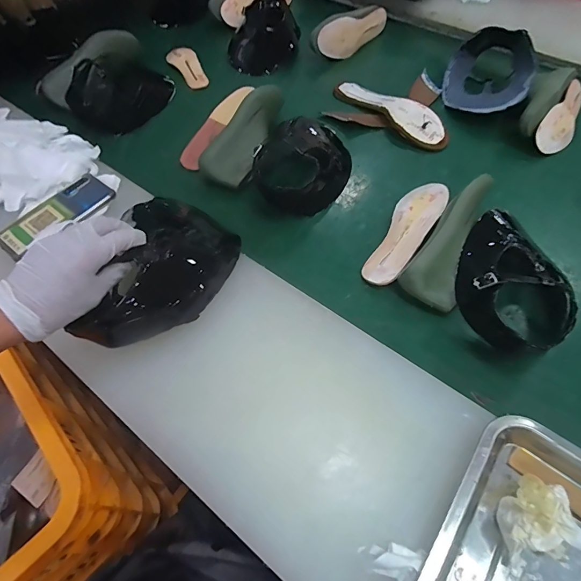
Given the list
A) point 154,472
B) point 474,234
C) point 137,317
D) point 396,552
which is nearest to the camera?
point 396,552

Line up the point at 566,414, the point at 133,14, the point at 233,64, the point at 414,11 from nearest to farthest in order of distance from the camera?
the point at 566,414
the point at 233,64
the point at 414,11
the point at 133,14

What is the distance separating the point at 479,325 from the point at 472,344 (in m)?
0.027

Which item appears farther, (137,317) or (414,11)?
(414,11)

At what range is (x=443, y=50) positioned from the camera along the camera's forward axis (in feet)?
3.023

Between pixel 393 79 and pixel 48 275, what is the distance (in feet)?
2.923

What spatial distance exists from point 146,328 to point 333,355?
0.209 m

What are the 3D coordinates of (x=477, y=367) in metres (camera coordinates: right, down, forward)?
(0.236, 0.097, 0.467)

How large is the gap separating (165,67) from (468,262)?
753 mm

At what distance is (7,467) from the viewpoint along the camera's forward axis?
429 mm

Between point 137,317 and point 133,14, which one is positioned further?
point 133,14

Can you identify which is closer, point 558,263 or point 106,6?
point 558,263

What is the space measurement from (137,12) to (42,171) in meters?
0.784

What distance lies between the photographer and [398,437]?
15.14 inches

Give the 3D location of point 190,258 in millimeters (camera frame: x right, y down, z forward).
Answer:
(-114, -37, 419)

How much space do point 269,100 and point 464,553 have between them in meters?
0.698

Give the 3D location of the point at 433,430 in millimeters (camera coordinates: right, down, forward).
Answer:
(148, 145, 382)

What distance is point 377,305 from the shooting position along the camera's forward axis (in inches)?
20.17

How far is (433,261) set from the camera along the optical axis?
497 mm

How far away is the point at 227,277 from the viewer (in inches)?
18.85

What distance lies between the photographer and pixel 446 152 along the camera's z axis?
0.673 m

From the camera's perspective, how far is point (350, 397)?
0.411 meters

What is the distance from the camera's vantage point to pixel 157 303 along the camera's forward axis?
386mm
